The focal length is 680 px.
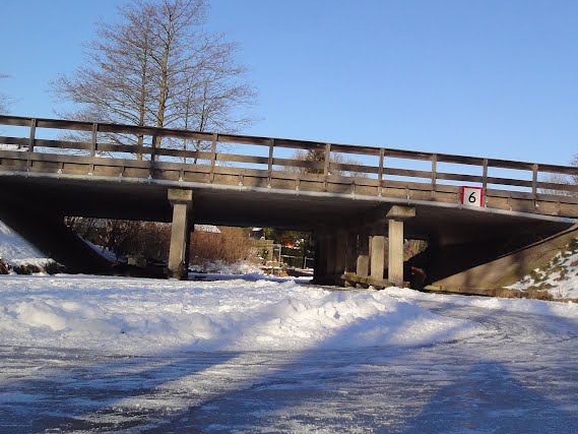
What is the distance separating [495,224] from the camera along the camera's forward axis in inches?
1027

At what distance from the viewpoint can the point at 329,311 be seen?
1109 cm

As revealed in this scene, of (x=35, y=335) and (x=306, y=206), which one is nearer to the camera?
(x=35, y=335)

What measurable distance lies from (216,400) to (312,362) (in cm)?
250

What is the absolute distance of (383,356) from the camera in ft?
28.5

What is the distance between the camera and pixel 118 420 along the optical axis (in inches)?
191

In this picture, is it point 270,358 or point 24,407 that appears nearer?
point 24,407

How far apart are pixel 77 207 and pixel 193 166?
30.5 ft

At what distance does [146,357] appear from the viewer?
7.85m

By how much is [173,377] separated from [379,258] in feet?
62.9

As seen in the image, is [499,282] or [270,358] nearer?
[270,358]

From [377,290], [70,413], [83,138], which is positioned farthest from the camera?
[83,138]

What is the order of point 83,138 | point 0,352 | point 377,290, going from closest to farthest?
point 0,352, point 377,290, point 83,138

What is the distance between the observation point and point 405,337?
10.6 metres

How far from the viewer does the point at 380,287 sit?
23.1m

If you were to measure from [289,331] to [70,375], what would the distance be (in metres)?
3.96

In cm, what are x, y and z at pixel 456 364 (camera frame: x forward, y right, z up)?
(805, 200, -175)

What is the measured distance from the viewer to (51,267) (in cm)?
2077

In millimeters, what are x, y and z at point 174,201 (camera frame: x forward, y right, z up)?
(23013, -3795, 518)

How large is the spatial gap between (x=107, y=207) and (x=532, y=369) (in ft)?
80.2

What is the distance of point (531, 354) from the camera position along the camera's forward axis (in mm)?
9148

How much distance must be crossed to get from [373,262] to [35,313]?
17.4 metres

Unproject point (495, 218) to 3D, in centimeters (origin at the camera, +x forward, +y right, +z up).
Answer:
(2437, 750, -4)
